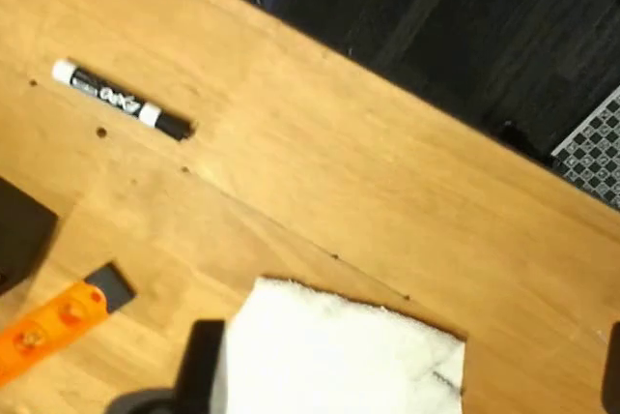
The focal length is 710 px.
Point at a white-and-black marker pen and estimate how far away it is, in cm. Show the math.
Pixel: (73, 75)
Edge pixels: (53, 65), (191, 134)
Size in the image = √((191 − 53)² + (134 − 65)²) = 154 px
True size ≈ 12.4 cm
Distance from the camera = focal length × true size / size in the image = 710 × 12.4 / 154 = 57.2 cm
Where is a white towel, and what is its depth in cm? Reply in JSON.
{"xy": [340, 372], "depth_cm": 61.1}
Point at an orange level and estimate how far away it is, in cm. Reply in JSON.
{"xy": [73, 312], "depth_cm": 63.5}
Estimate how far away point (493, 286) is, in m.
0.57
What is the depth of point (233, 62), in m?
0.56
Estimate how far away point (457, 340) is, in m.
0.59
